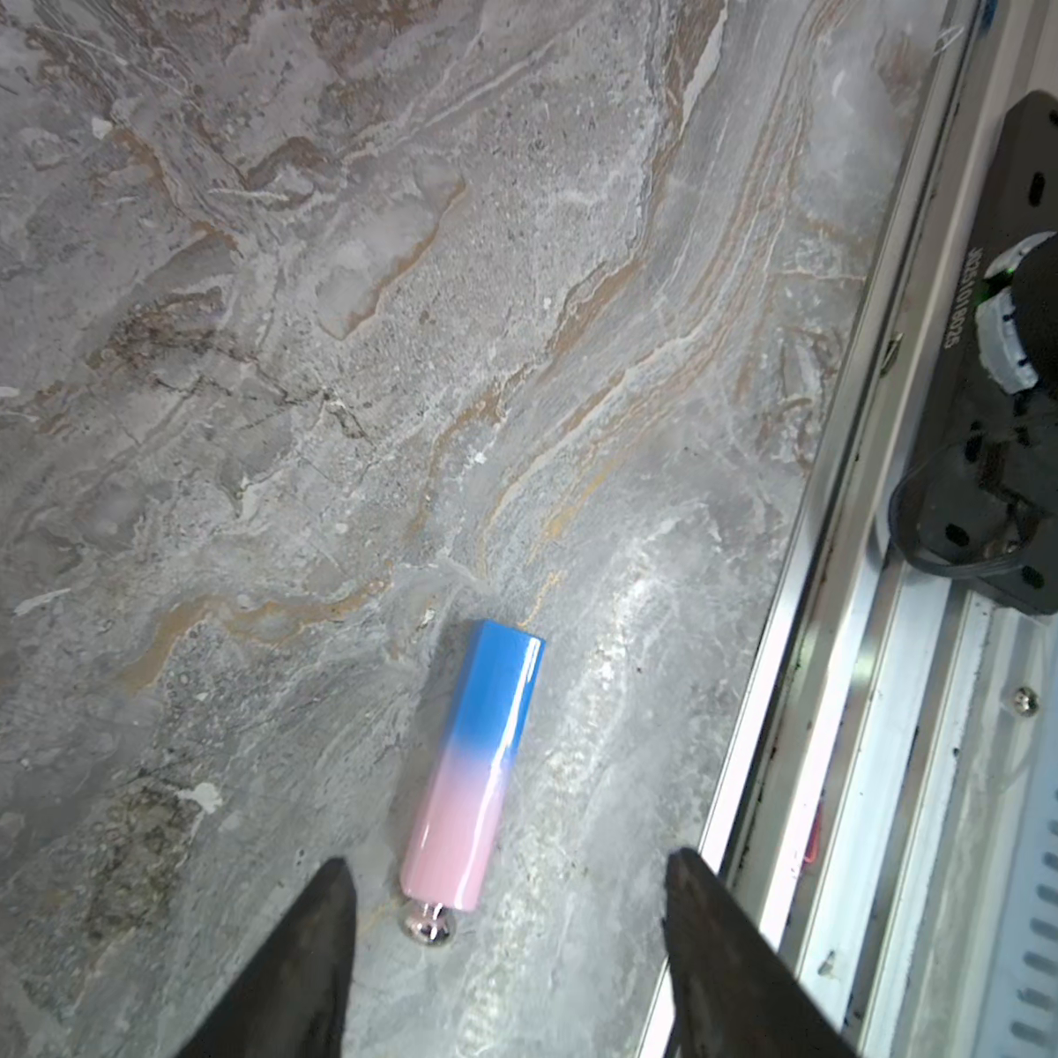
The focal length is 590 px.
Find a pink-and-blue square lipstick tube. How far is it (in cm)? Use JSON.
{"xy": [452, 839], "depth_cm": 15.1}
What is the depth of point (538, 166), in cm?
20.2
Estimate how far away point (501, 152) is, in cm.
20.0
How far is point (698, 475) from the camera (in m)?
0.201
